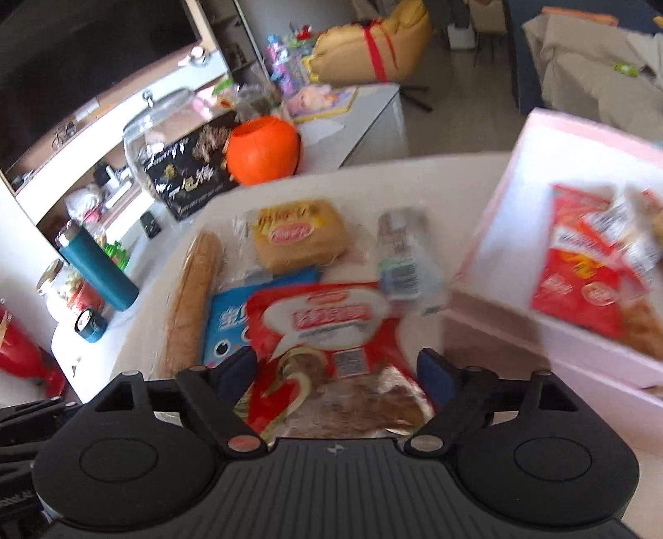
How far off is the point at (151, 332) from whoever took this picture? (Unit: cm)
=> 24.4 cm
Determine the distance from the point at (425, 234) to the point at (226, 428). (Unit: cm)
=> 19.7 cm
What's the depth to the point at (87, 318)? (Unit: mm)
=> 440 mm
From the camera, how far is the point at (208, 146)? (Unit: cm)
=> 57.9 cm
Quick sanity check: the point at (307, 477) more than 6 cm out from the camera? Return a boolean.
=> false
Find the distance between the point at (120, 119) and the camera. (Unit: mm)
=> 1296 mm
